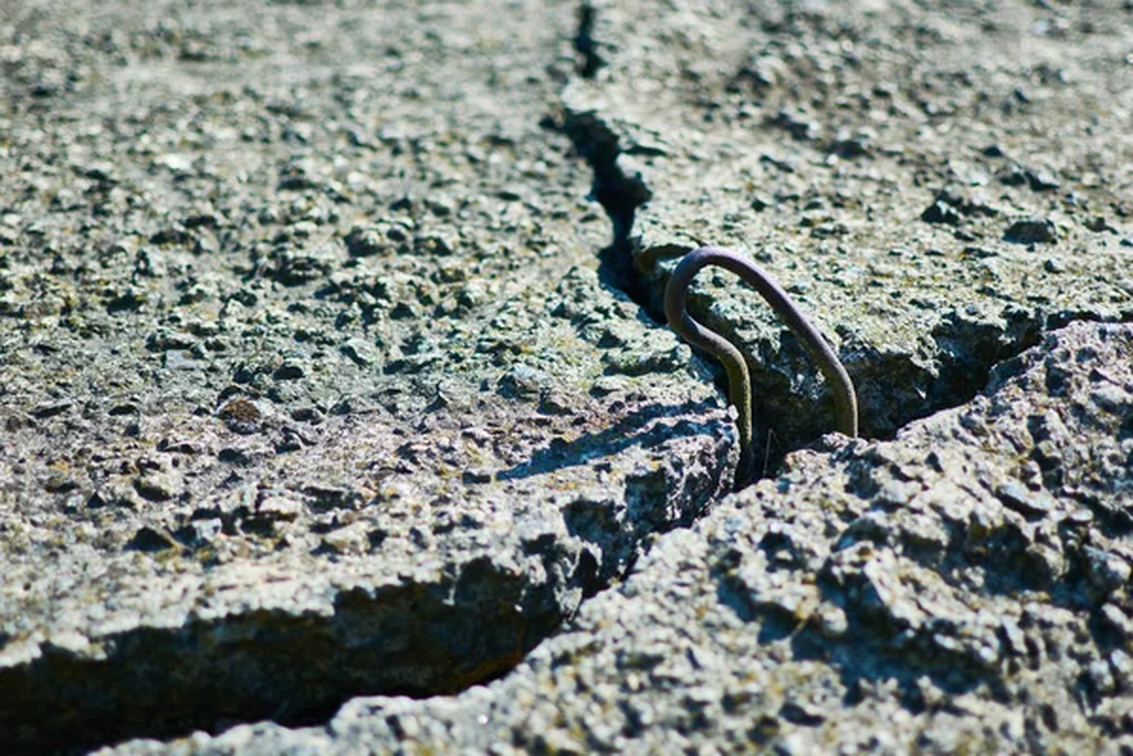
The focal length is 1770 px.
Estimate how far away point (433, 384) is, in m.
0.692
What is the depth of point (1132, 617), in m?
0.583
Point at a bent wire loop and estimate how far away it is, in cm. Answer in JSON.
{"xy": [733, 352], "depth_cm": 66.6}
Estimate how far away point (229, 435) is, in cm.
66.4
